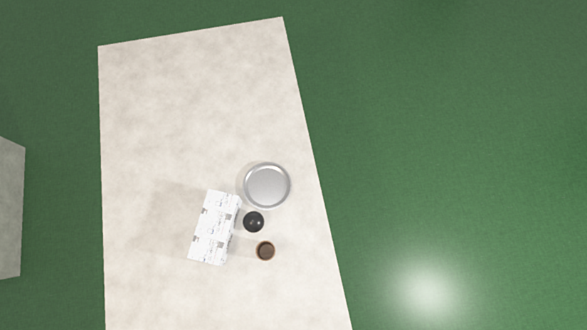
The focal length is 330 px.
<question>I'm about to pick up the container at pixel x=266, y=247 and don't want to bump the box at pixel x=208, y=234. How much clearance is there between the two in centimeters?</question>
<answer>8.8</answer>
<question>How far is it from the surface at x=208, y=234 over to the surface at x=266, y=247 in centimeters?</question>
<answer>18.2</answer>
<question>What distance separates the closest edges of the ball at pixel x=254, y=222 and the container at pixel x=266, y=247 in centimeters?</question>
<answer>3.6</answer>
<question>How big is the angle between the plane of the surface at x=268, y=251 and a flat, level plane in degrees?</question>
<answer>0</answer>
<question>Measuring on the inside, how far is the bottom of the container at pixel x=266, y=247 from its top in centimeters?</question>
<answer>7.1</answer>
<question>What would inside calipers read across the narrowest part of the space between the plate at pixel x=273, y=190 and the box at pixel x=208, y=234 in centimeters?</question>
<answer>1.4</answer>
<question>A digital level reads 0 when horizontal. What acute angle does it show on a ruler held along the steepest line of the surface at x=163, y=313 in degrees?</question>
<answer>0</answer>
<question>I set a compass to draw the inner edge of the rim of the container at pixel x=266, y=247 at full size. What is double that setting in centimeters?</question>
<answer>5.2</answer>
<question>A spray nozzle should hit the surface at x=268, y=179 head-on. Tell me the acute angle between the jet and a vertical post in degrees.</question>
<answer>0</answer>
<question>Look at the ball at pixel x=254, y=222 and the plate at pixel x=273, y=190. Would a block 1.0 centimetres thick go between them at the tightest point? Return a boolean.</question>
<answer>true</answer>
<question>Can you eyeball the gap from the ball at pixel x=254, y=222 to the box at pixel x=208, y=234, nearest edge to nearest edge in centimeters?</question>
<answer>2.4</answer>
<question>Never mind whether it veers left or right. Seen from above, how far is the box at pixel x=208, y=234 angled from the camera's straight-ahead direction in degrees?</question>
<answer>11</answer>
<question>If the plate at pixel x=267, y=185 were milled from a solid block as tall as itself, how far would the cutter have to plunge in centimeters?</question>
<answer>1.1</answer>
